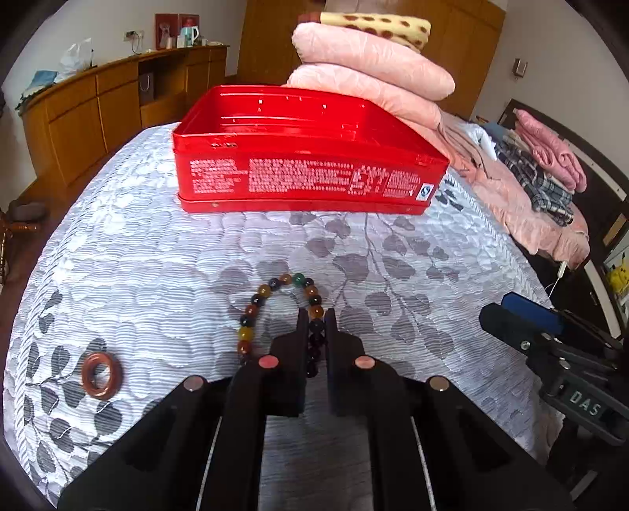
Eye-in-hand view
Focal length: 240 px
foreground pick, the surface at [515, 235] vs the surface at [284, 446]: The surface at [284, 446]
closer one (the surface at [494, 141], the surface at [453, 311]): The surface at [453, 311]
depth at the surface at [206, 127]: 23 centimeters
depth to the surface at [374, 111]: 32 centimeters
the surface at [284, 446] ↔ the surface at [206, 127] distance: 31 centimeters
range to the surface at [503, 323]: 11 centimeters
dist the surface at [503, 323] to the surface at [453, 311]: 6 centimeters
